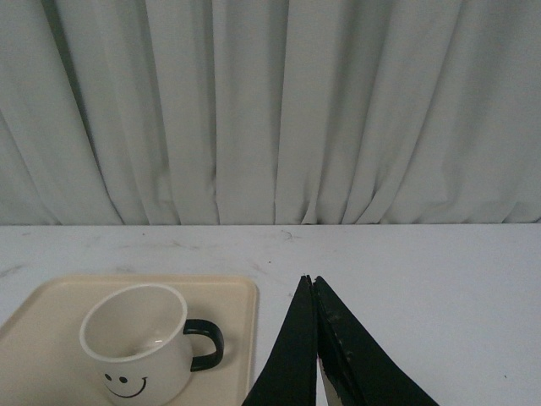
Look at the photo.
Find the depth of the mug @ (135, 342).
About 14.8in from the camera.

Depth to the plate @ (229, 297), please.
Estimated at 18.4in.

I'd like the distance from the camera to the spot at (494, 176).
Estimated at 22.1in.

Tell me if the spot at (223, 157) is beyond 10in from the camera. Answer yes or no.
yes

Say which is nearer to the lens: the spot at (524, 342) or the spot at (390, 192).
I'd say the spot at (524, 342).

I want to know how far the spot at (524, 342) is from the spot at (396, 226).
Approximately 10.6in.

Nearer to camera: the spot at (503, 120), or the spot at (396, 226)?
The spot at (503, 120) is the nearer one.

